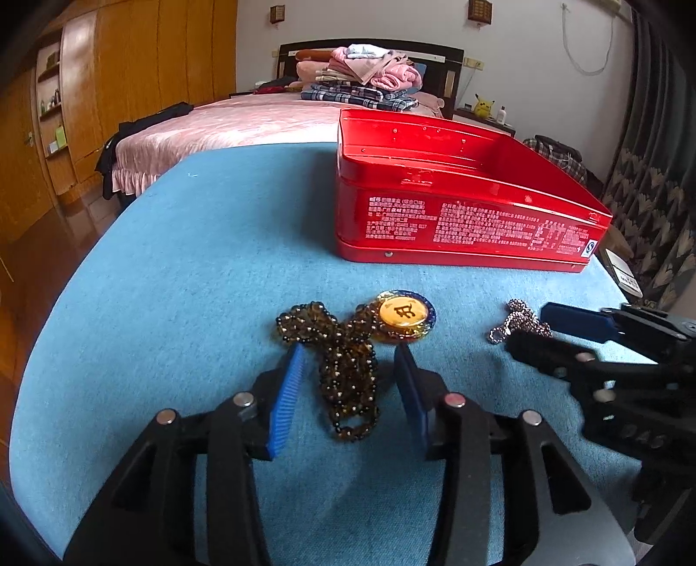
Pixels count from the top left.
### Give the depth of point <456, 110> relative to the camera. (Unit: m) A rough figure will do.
About 1.57 m from the camera.

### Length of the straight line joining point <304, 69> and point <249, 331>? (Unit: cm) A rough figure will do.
Looks like 195 cm.

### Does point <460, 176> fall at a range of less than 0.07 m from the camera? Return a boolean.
false

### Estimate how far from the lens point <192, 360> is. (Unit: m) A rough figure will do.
0.12 m.

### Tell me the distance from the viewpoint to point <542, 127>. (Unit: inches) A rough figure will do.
Close to 59 in.

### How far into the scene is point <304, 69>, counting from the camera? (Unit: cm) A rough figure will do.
It's about 136 cm away.

